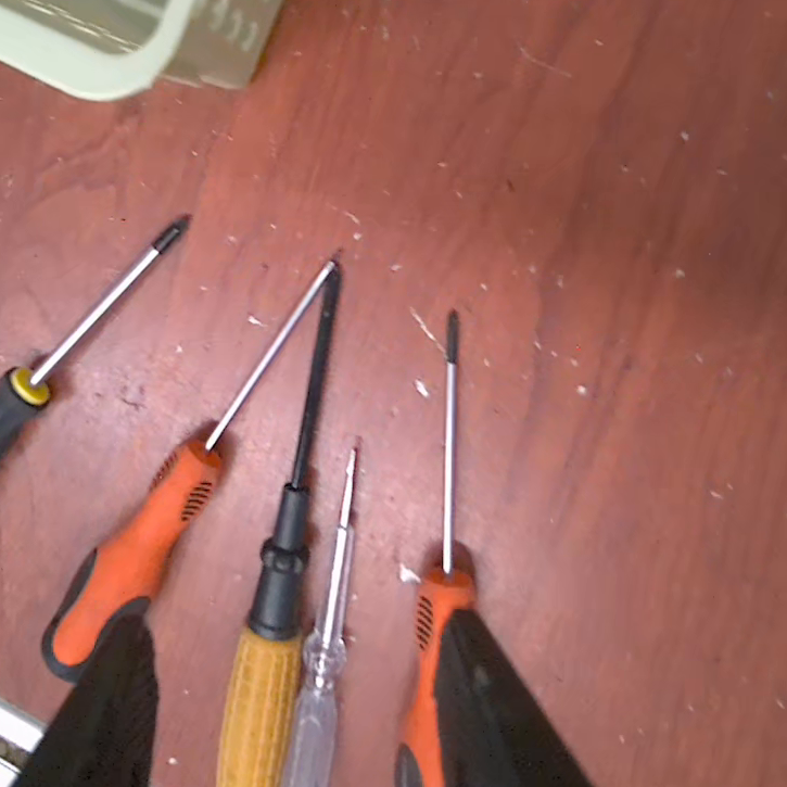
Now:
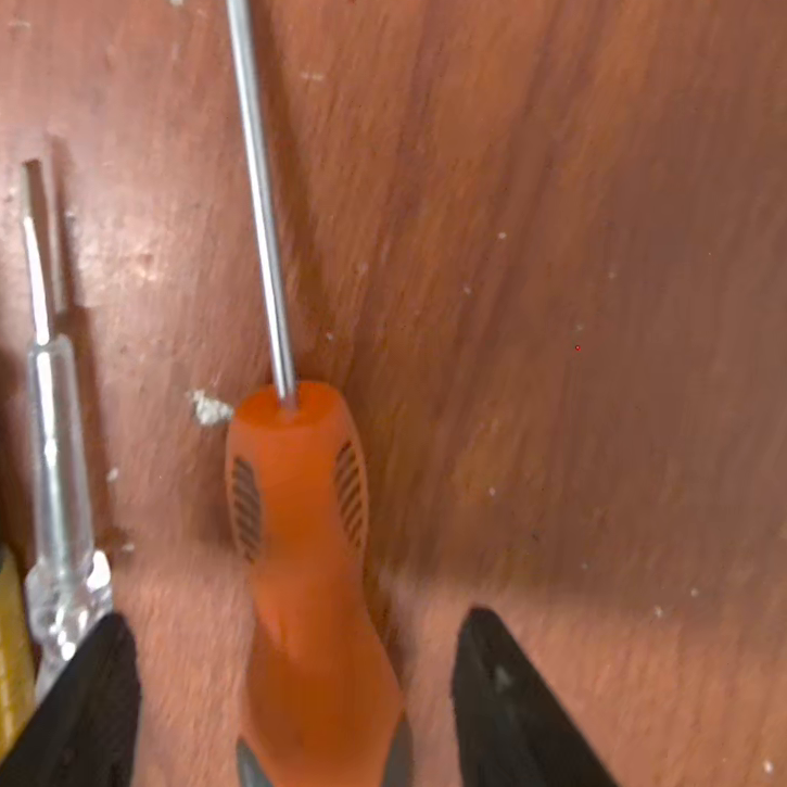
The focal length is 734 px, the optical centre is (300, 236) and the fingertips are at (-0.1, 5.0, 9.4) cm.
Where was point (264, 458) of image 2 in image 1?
[436, 598]
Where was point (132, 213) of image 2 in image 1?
[389, 476]
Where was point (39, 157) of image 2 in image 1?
[353, 443]
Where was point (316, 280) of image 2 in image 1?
[466, 522]
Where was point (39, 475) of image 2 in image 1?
[323, 588]
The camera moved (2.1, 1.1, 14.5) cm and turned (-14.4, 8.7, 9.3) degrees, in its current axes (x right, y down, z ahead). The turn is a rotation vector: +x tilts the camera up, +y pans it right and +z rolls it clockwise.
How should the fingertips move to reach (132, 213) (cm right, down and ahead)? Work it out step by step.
In image 1: (389, 476)
Lens distortion: small
Without the rotation = (389, 476) rotated by (14.4, -8.7, -9.3) degrees = (297, 275)
Shift in x = 297 - 132 = 165 px
Pixels from centre = 297 - 300 = -3 px
Depth = (focal length * move right - pixels from centre * move ahead) / shift = (734 * 2.1 - (-3) * 14.5) / 165 = (1541.4 - (-43.5)) / 165 = 1584.9 / 165 = 9.6 cm
Right of the camera = (x - centre x) * depth / focal length = (132 - 300) * 9.6 / 734 = -2.2 cm
Down from the camera = (y - centre y) * depth / focal length = (213 - 236) * 9.6 / 734 = -0.3 cm
From the fingertips = (right, down, depth) - fingertips = (-2.2, -0.3, 9.6) - (-0.1, 5.0, 9.4) = (-2.1, -5.3, 0.2) cm
Between the fingers? no
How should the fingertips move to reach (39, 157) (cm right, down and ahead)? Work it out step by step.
In image 1: (353, 443)
Lens distortion: small
Without the rotation = (353, 443) rotated by (14.4, -8.7, -9.3) degrees = (258, 252)
Shift in x = 258 - 39 = 219 px
Pixels from centre = 258 - 300 = -42 px
Depth = (focal length * move right - pixels from centre * move ahead) / shift = (734 * 2.1 - (-42) * 14.5) / 219 = (1541.4 - (-609)) / 219 = 2150.4 / 219 = 9.8 cm
Right of the camera = (x - centre x) * depth / focal length = (39 - 300) * 9.8 / 734 = -3.5 cm
Down from the camera = (y - centre y) * depth / focal length = (157 - 236) * 9.8 / 734 = -1.1 cm
From the fingertips = (right, down, depth) - fingertips = (-3.5, -1.1, 9.8) - (-0.1, 5.0, 9.4) = (-3.4, -6.1, 0.4) cm
Between the fingers? no
